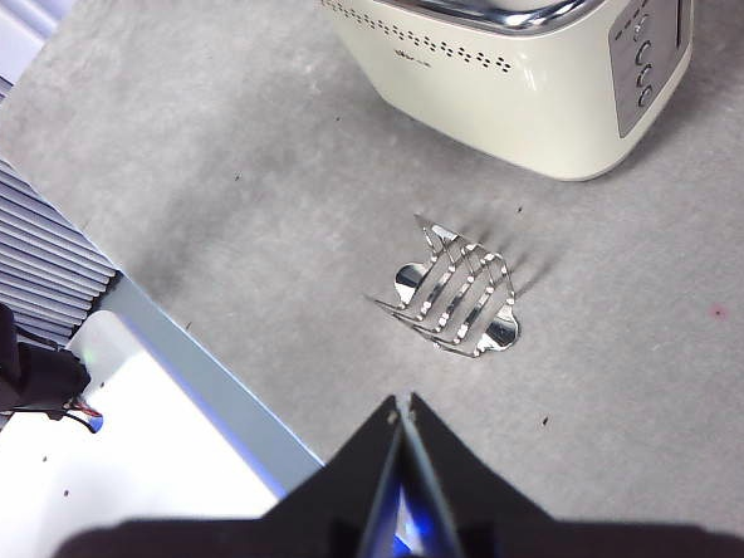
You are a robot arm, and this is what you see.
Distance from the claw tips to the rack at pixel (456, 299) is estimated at thirty-two centimetres.
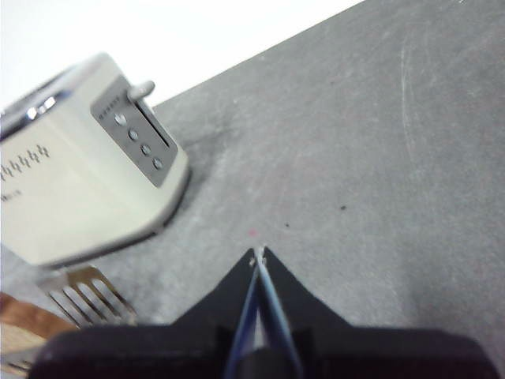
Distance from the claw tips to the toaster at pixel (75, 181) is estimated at thirty centimetres.
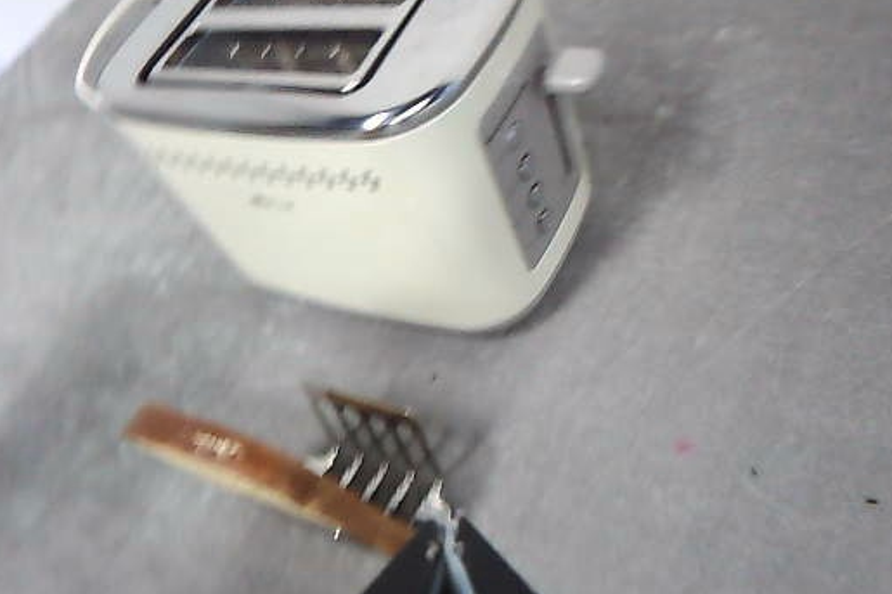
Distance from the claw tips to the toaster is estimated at twenty-nine centimetres.
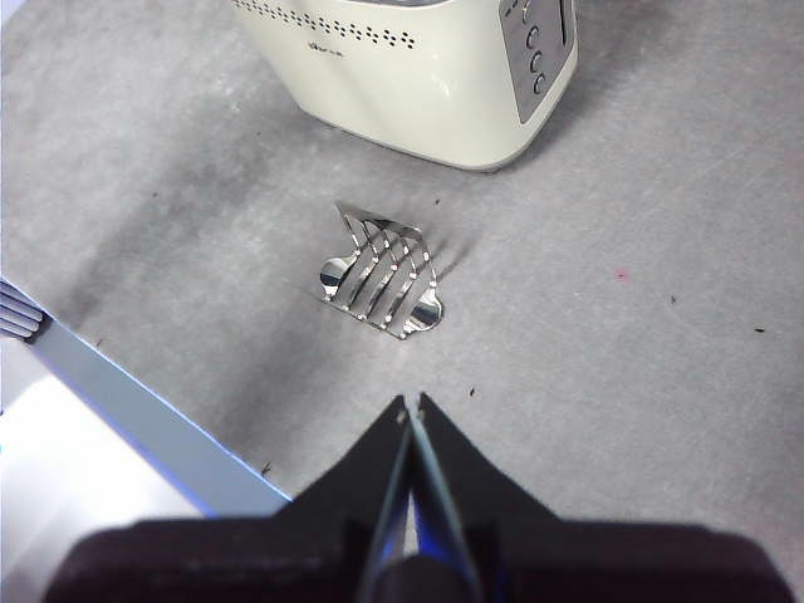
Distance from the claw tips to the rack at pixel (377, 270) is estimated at thirty-four centimetres.
